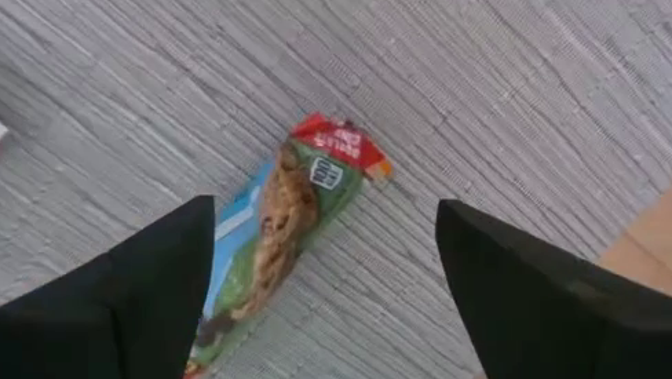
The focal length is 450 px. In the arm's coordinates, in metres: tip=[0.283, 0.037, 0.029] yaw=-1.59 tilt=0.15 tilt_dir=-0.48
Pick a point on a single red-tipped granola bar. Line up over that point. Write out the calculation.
Single red-tipped granola bar: pixel (285, 234)
Going straight down, the gripper lands at: (324, 213)
Gap right in the image: about -0.010 m
Gap up in the image: about -0.004 m
Image right, in the arm's axes = (cos(yaw), sin(yaw)) = (cos(-1.59), sin(-1.59)) = (-0.019, -1.000)
Image up, in the arm's axes = (-sin(yaw), cos(yaw)) = (1.000, -0.019)
Move = gap right * image right + gap up * image up = -0.010 * (-0.019, -1.000) + (-0.004) * (1.000, -0.019) = (-0.004, 0.010) m
New position = tip + move = (0.283, 0.037) + (-0.004, 0.010) = (0.279, 0.047) m
Length of the move = sqrt((-0.004)^2 + 0.010^2) = 0.011 m
Lined up before moving (within 0.02 m)? 0.011 < 0.02, so yes
